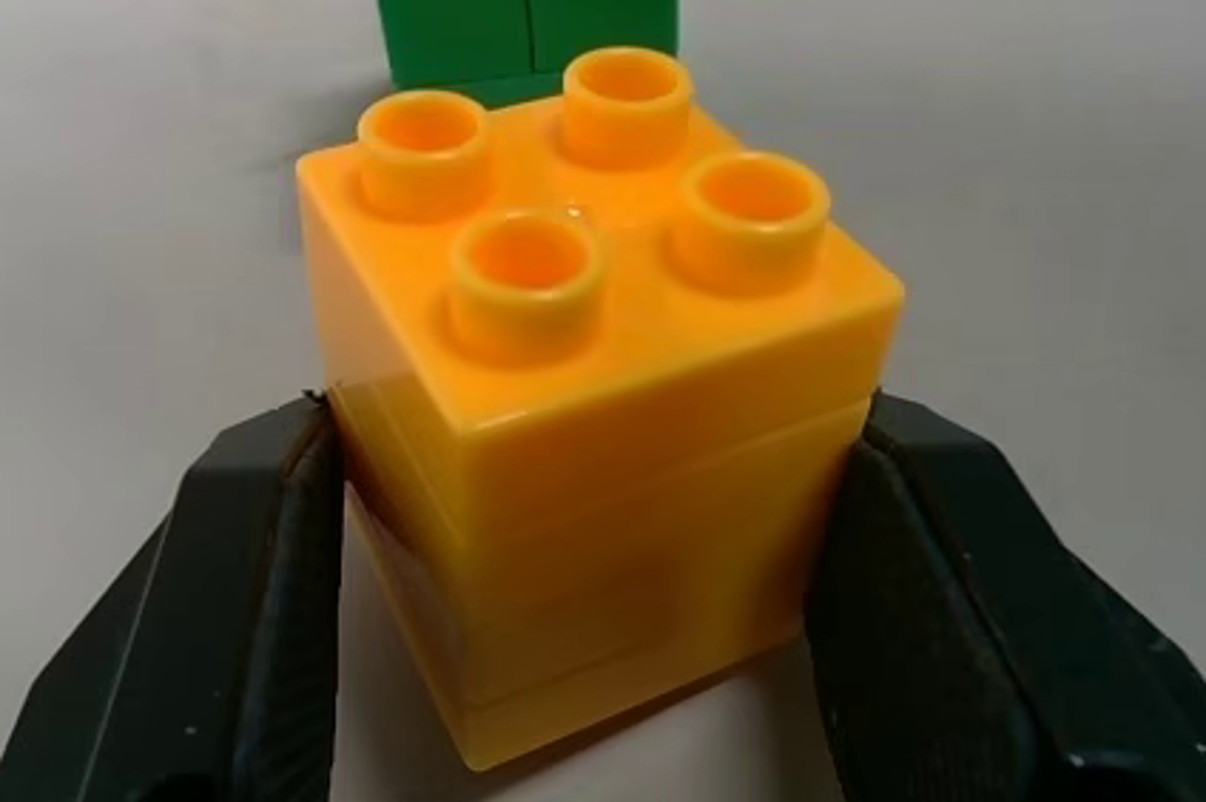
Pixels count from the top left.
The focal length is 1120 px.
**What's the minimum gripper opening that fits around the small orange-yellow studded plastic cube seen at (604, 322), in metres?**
about 0.044 metres

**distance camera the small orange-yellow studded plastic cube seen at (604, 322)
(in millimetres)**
about 74 millimetres

